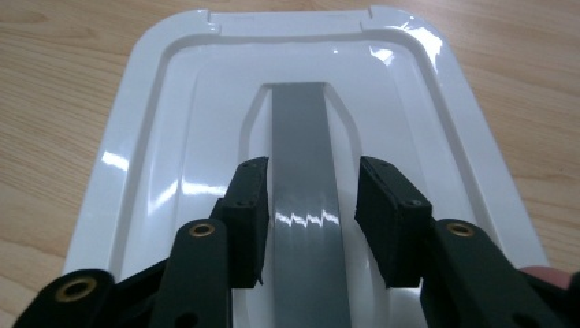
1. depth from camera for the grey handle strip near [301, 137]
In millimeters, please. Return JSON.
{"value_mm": 114}
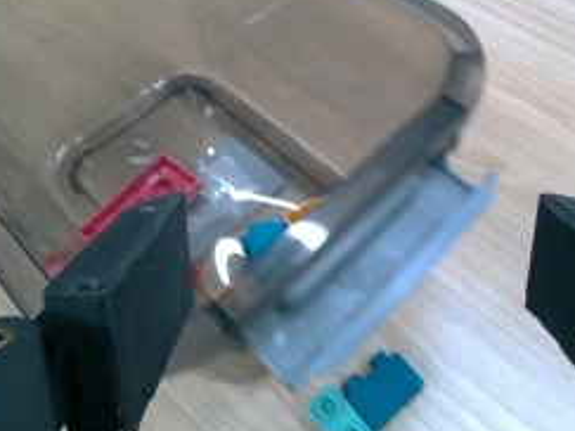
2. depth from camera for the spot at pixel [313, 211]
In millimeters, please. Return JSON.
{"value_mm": 143}
